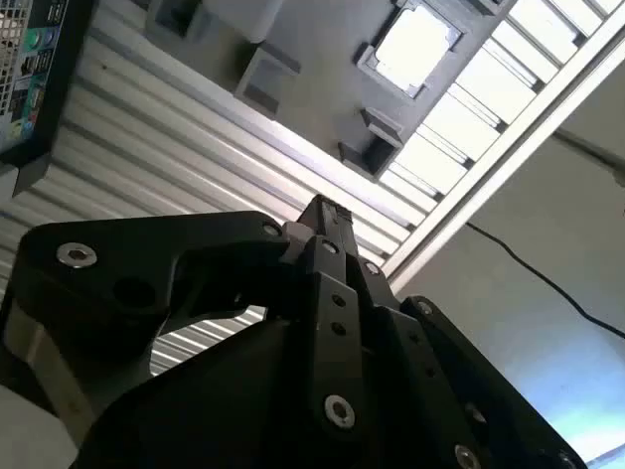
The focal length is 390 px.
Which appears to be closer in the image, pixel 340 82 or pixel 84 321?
pixel 84 321

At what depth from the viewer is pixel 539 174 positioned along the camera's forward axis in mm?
1254

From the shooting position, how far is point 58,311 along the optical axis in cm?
6.6

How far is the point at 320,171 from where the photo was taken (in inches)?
13.96

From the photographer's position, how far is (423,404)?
72mm

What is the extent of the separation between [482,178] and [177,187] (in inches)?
11.08

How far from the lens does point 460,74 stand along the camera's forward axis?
0.30m

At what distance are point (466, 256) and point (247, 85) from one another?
1.30 metres

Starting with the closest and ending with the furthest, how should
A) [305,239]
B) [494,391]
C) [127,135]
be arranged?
1. [494,391]
2. [305,239]
3. [127,135]

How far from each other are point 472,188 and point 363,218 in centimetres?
10.6

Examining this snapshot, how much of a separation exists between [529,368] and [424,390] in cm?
202.5

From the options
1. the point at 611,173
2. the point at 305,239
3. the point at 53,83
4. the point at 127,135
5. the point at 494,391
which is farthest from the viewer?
the point at 611,173

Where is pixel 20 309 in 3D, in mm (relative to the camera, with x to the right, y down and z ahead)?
(-51, 13, 68)

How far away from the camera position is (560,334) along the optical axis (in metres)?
1.66

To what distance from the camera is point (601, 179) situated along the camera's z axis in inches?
50.00

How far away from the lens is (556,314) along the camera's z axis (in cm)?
159.2

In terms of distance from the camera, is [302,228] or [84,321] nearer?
[84,321]

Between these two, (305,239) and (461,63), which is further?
(461,63)

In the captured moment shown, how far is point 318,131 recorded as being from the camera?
32.8 centimetres

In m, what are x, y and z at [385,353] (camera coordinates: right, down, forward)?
(0.016, 0.027, 0.089)

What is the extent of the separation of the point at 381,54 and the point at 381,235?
17.1 cm

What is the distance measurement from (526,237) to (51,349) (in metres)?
1.54

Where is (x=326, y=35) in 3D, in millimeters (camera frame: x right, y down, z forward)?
(10, -147, 289)
